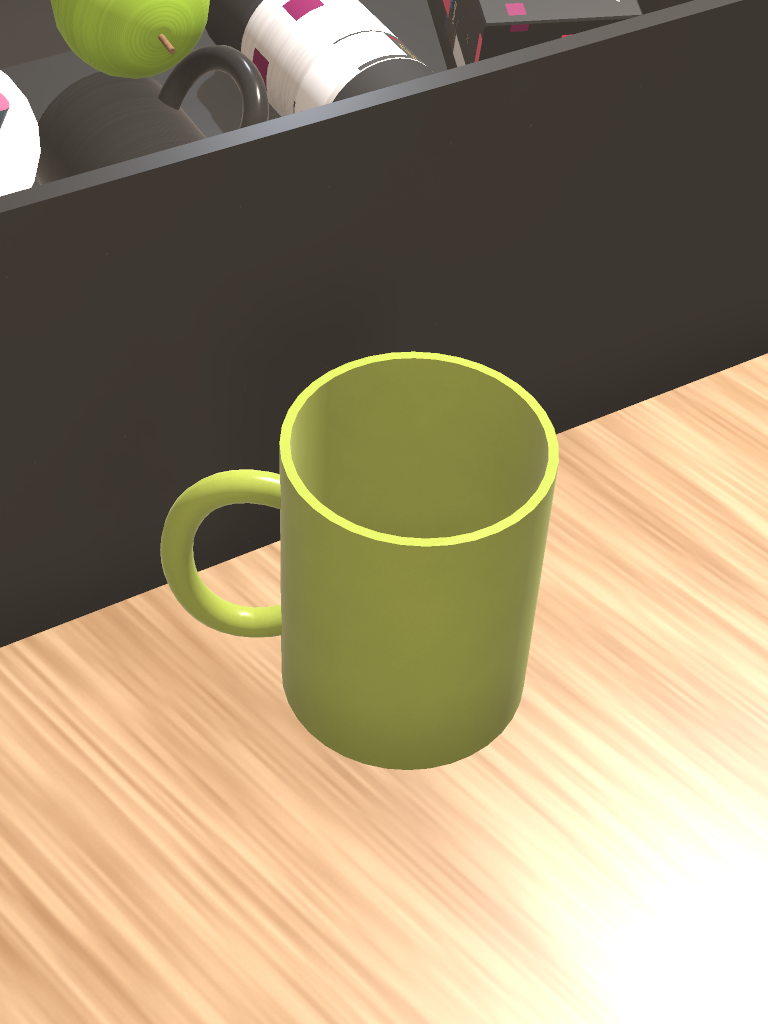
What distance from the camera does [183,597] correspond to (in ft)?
1.761

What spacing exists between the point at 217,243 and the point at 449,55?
251mm

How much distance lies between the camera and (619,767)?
550mm

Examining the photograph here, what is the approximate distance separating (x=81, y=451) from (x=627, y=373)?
0.224 meters

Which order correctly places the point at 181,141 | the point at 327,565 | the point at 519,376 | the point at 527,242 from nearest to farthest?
the point at 327,565 < the point at 527,242 < the point at 519,376 < the point at 181,141

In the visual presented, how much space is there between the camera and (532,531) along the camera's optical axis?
0.490 m

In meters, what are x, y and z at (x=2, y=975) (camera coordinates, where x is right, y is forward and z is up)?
(-0.109, 0.492, -0.132)

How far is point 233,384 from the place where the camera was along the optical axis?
548 mm

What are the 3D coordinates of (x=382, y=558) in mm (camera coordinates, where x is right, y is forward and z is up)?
(0, 476, -13)

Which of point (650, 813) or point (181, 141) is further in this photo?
point (181, 141)

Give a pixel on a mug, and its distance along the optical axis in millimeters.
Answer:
[387, 604], 489 millimeters

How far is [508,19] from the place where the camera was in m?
0.661

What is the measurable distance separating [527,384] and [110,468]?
16.4 centimetres

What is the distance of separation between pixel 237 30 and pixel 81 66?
9.0 cm

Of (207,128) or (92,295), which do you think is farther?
(207,128)

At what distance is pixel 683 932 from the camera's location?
50.9cm

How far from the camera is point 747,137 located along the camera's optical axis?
0.597 m

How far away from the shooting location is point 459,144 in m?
0.529
